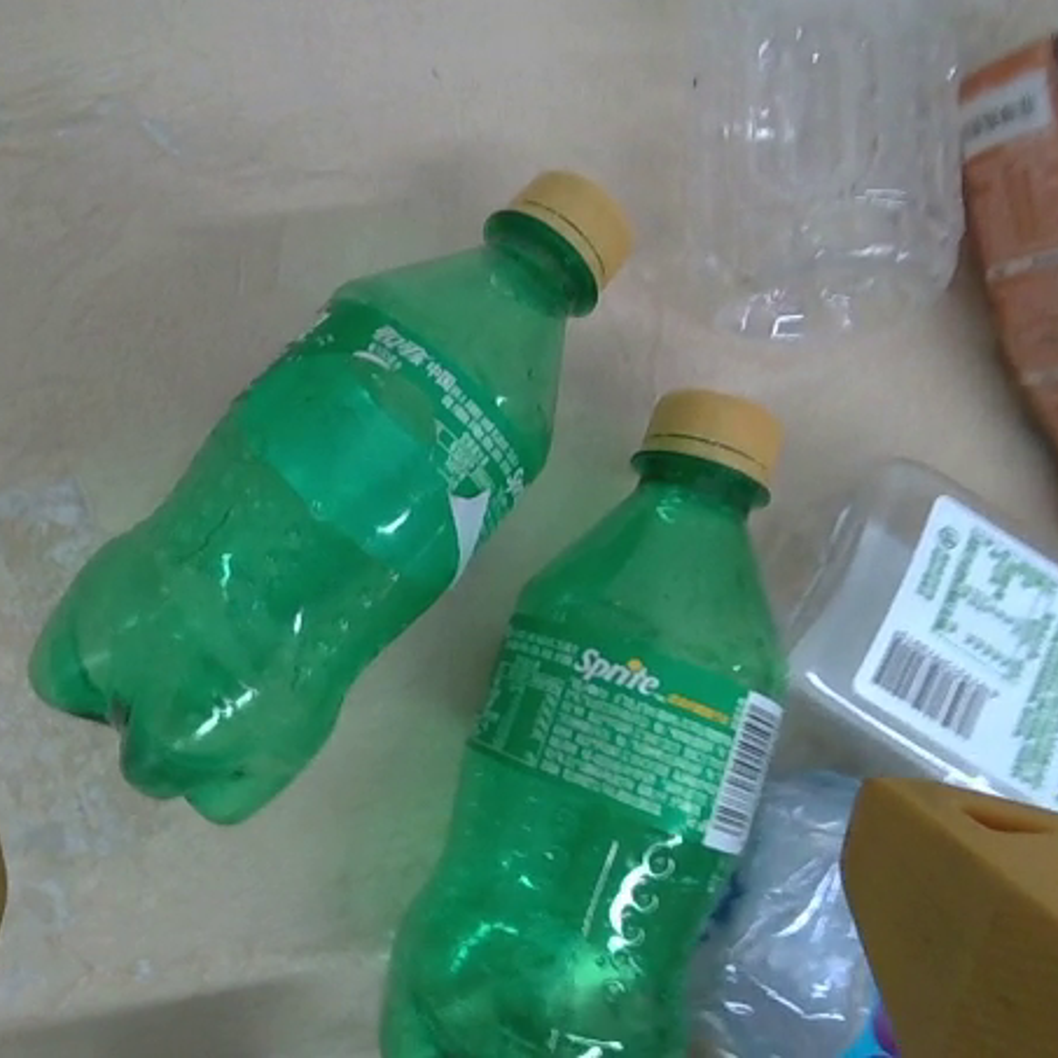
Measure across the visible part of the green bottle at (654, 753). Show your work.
True size ≈ 5.6 cm
Edge pixels: (486, 705), (759, 784)
Size in the image = √((759 − 486)² + (784 − 705)²) = 284 px
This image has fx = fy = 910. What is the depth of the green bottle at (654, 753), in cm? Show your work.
Distance = focal length × true size / size in the image = 910 × 5.6 / 284 = 17.9 cm
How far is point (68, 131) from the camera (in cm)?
23.5
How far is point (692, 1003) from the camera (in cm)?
20.0
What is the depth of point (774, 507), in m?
0.25
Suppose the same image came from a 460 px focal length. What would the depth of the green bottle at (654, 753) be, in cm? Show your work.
Distance = focal length × true size / size in the image = 460 × 5.6 / 284 = 9.1 cm
